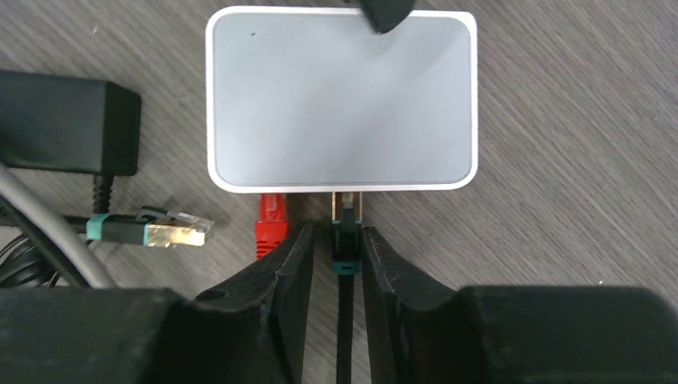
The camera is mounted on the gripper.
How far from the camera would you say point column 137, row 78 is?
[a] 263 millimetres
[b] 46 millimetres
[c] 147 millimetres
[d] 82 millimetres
c
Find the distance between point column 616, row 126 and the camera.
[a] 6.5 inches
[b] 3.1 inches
a
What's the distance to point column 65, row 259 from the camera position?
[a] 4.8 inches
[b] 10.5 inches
a
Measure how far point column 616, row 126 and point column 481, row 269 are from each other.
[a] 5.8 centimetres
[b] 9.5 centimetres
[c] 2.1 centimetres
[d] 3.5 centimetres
b
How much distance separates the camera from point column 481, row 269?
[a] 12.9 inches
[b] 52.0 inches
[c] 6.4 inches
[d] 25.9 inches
c
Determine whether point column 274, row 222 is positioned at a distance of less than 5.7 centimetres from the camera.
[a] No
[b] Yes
a
